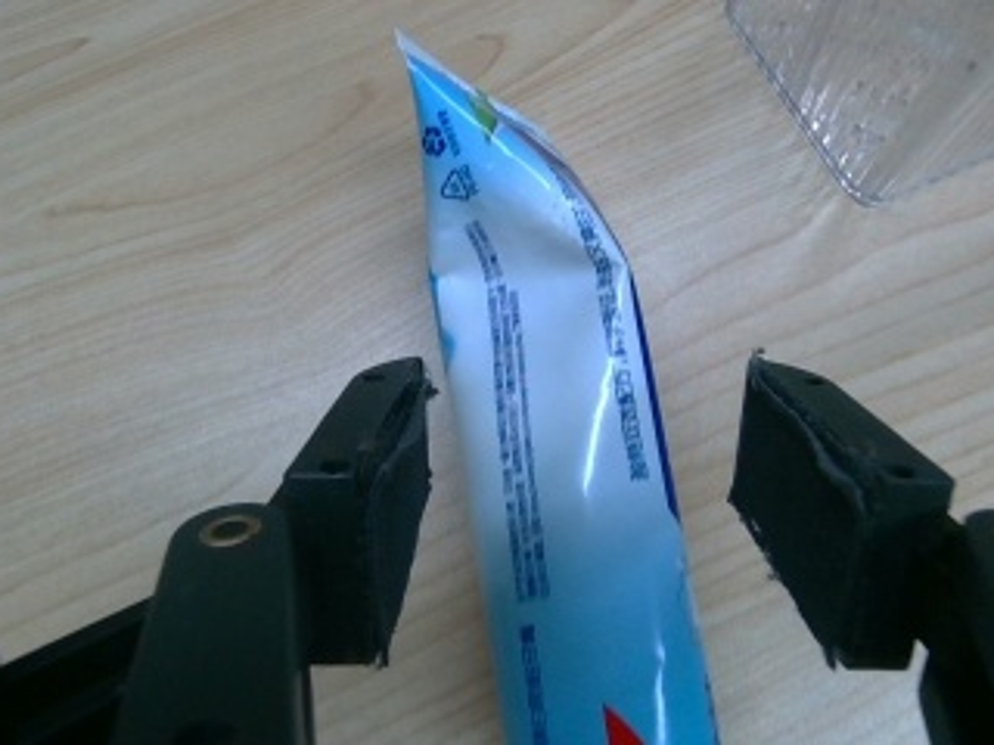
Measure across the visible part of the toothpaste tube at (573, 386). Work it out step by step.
Real size ≈ 4.1 cm
Opposite edges: (454, 407), (651, 374)
Size in pixels = √((651 − 454)² + (407 − 374)²) = 200 px
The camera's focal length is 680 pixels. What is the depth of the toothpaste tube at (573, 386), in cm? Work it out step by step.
Depth = focal length × real size / size in pixels = 680 × 4.1 / 200 = 13.9 cm
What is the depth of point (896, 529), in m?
0.070
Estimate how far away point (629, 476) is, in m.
0.125
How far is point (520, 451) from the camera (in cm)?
13.3
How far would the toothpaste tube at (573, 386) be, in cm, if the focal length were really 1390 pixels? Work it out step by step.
Depth = focal length × real size / size in pixels = 1390 × 4.1 / 200 = 28.5 cm
